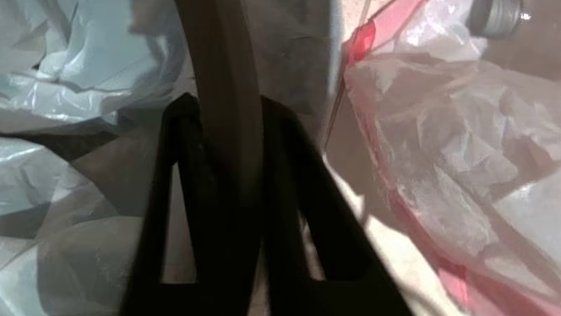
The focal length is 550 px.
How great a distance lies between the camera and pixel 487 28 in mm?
326

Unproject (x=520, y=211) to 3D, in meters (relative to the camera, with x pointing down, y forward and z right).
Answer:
(0.015, 0.169, 0.067)

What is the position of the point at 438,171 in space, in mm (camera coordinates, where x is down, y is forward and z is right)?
(4, 197, 53)

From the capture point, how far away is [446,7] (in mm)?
335

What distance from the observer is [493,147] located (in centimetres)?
18.7

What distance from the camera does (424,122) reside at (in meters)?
0.210

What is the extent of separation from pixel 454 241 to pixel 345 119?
19.4 centimetres

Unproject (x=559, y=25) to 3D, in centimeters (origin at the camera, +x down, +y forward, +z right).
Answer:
(-7.1, 30.9, 14.5)

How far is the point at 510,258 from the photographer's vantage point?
18.8 cm

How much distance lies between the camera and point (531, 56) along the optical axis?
0.313 metres

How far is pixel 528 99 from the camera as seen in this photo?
0.675 ft

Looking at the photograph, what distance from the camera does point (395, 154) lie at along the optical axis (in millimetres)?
227

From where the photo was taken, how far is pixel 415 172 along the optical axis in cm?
21.4
